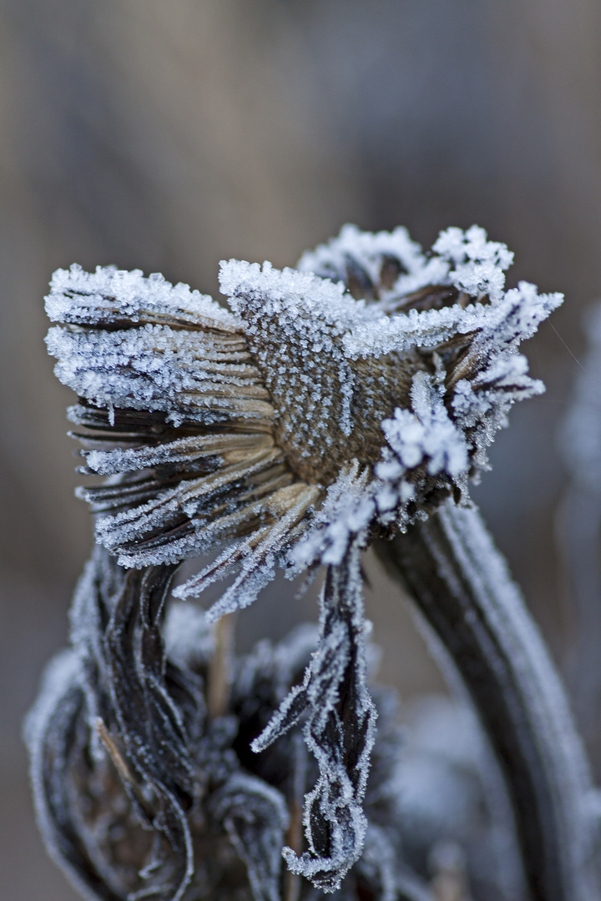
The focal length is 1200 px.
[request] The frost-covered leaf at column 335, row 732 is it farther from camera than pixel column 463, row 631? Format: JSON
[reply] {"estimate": false}
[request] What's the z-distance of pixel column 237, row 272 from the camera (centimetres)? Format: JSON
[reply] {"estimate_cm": 10.0}
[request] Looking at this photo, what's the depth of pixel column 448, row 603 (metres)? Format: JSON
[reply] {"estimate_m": 0.117}
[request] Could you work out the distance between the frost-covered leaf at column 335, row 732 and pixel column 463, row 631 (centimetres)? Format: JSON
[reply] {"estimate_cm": 2.6}
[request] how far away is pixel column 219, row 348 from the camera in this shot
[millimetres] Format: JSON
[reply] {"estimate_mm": 104}
